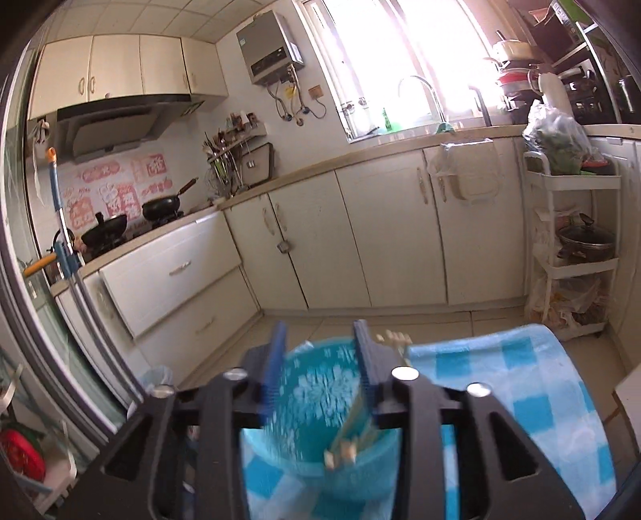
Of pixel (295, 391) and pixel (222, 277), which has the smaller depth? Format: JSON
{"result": "pixel (295, 391)"}
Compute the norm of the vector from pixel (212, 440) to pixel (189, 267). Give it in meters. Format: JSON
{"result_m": 1.198}
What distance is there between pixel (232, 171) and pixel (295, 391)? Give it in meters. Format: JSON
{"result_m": 1.756}
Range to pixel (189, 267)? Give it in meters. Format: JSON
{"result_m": 1.079}
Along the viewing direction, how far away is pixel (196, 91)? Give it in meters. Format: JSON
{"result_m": 1.231}
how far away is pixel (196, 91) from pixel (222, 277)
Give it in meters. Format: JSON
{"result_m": 1.339}
